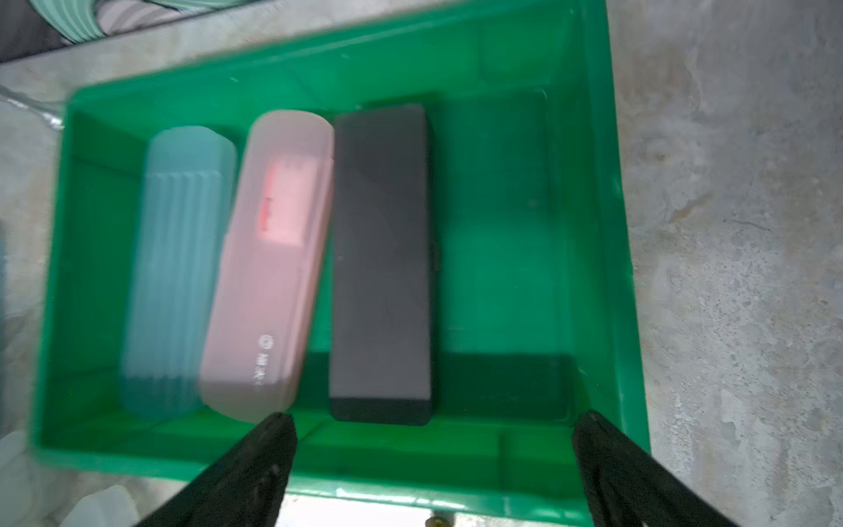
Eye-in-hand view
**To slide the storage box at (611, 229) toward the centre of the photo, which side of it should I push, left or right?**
right

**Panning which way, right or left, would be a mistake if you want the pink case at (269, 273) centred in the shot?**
right

